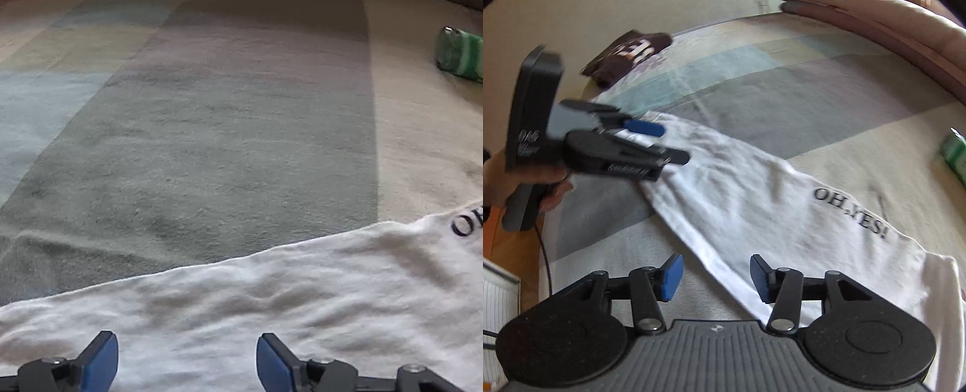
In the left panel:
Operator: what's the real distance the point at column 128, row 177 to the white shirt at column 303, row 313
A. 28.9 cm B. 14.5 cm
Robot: B.
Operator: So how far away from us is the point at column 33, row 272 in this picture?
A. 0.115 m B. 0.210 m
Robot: B.
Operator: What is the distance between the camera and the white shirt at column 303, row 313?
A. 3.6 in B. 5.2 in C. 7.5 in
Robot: C.
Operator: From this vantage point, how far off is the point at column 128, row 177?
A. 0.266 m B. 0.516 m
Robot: A.
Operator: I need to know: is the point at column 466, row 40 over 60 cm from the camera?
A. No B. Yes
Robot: A.
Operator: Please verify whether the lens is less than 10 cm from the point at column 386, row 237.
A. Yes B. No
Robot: B.
